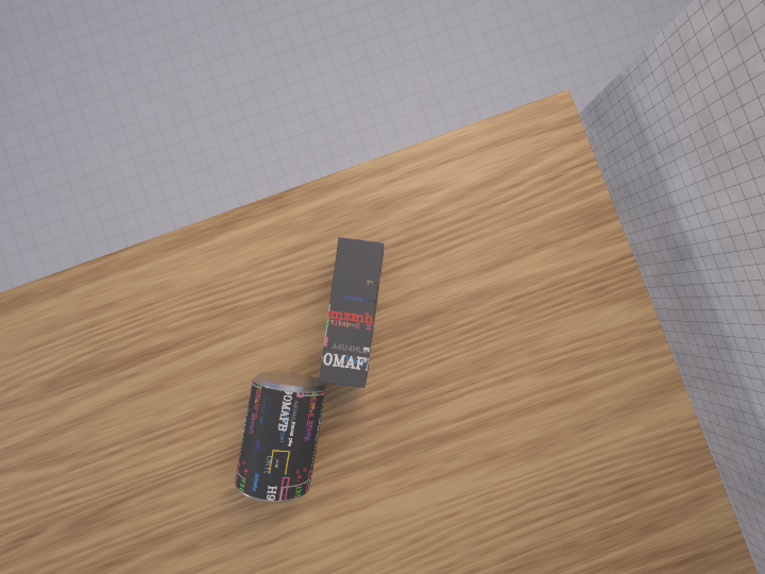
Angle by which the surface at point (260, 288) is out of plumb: 90°
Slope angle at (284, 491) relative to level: 28°
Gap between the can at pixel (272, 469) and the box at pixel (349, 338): 8 millimeters
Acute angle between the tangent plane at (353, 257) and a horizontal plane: 0°
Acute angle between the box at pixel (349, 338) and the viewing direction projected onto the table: 11°
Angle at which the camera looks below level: 87°
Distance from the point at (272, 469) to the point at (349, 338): 138 millimeters
